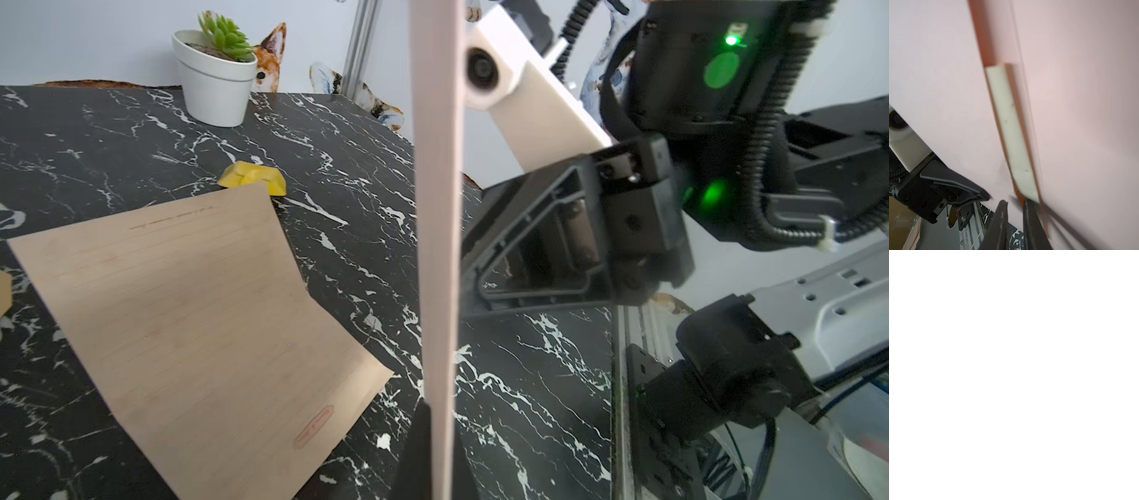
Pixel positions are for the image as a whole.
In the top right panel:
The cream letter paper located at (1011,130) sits 6.0cm from the gripper's fingertips.
